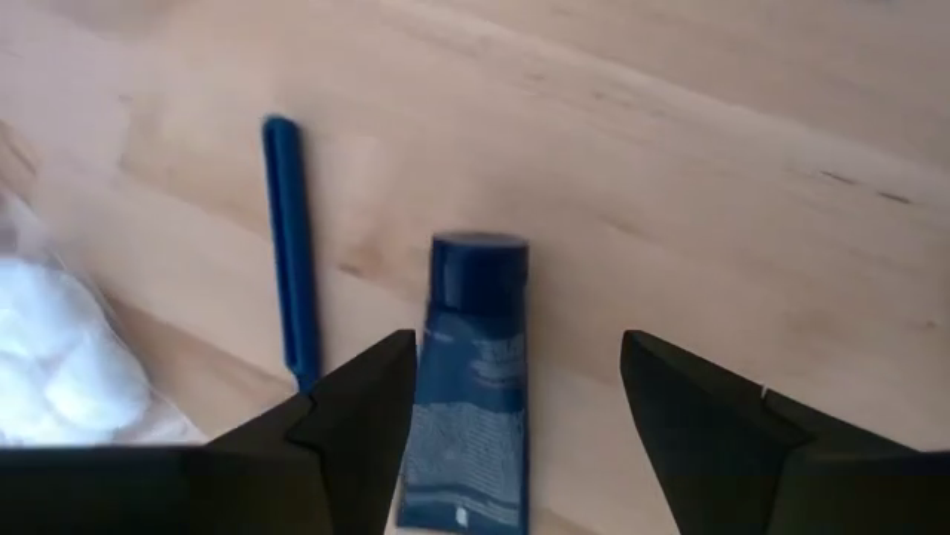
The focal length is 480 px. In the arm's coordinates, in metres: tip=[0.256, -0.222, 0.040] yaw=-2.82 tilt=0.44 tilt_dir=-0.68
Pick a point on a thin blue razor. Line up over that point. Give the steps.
Thin blue razor: pixel (290, 237)
Going straight down, the gripper lands at: (546, 333)
Gap right in the picture: about -0.083 m
Gap up in the picture: about 0.032 m
Picture right, in the arm's axes = (cos(yaw), sin(yaw)) = (cos(-2.82), sin(-2.82)) = (-0.949, -0.316)
Picture up, in the arm's axes = (-sin(yaw), cos(yaw)) = (0.316, -0.949)
Move = gap right * picture right + gap up * picture up = -0.083 * (-0.949, -0.316) + 0.032 * (0.316, -0.949) = (0.089, -0.004) m
Target = tip + move = (0.256, -0.222) + (0.089, -0.004) = (0.345, -0.226) m
Length of the move = sqrt(0.089^2 + (-0.004)^2) = 0.089 m
Lined up before the move (within 0.02 m)? 0.089 >= 0.02, so no
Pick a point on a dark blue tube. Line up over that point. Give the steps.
Dark blue tube: pixel (475, 370)
Going straight down, the gripper lands at: (546, 333)
Gap right in the picture: about -0.017 m
Gap up in the picture: about -0.008 m
Picture right, in the arm's axes = (cos(yaw), sin(yaw)) = (cos(-2.82), sin(-2.82)) = (-0.949, -0.316)
Picture up, in the arm's axes = (-sin(yaw), cos(yaw)) = (0.316, -0.949)
Move = gap right * picture right + gap up * picture up = -0.017 * (-0.949, -0.316) + (-0.008) * (0.316, -0.949) = (0.014, 0.013) m
Target = tip + move = (0.256, -0.222) + (0.014, 0.013) = (0.270, -0.209) m
Length of the move = sqrt(0.014^2 + 0.013^2) = 0.019 m
Lined up before the move (within 0.02 m)? 0.019 < 0.02, so yes
